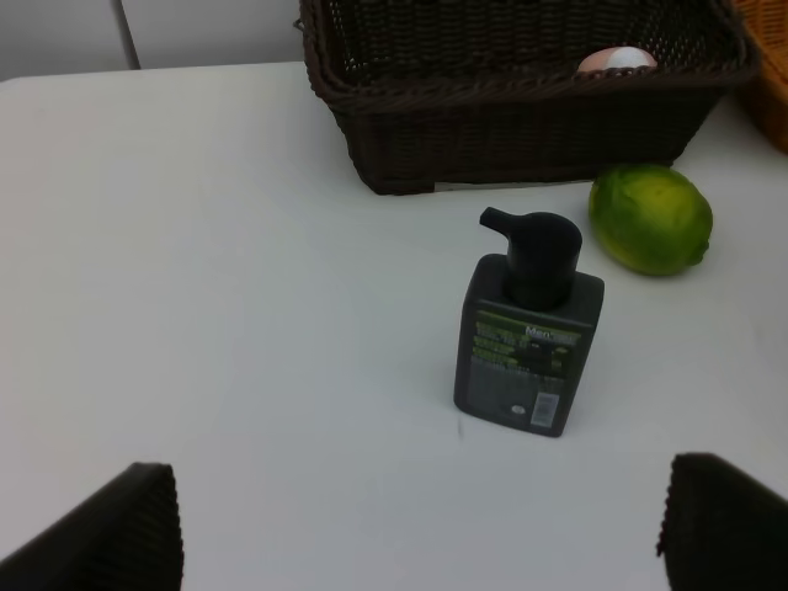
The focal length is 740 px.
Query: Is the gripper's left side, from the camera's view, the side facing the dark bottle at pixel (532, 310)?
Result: No.
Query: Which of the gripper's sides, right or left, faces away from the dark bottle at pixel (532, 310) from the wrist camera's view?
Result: Left.
